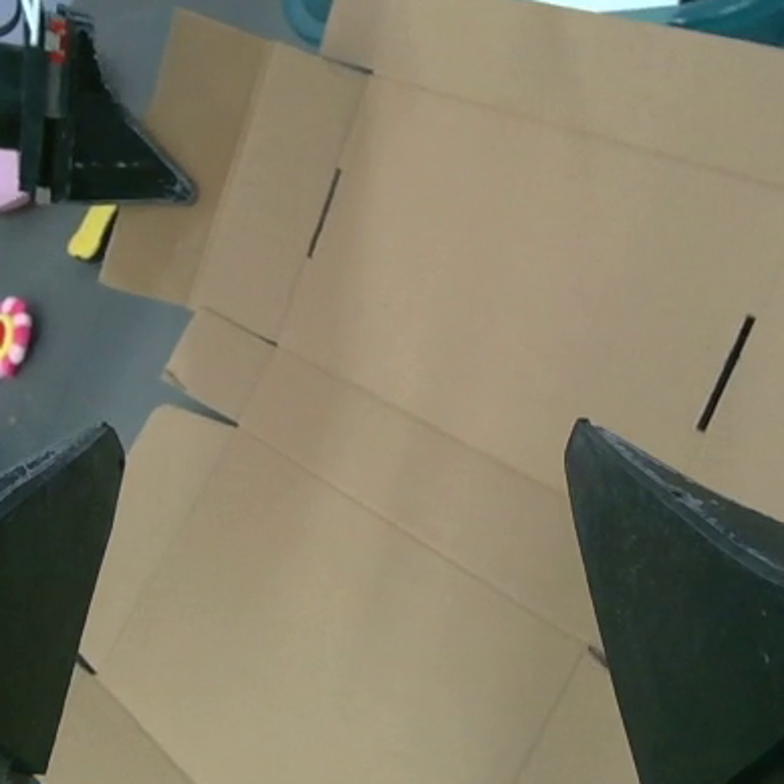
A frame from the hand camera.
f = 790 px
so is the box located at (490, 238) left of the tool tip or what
no
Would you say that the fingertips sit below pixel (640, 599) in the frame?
no
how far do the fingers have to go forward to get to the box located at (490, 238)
9.8 in
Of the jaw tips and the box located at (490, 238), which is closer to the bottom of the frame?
the jaw tips
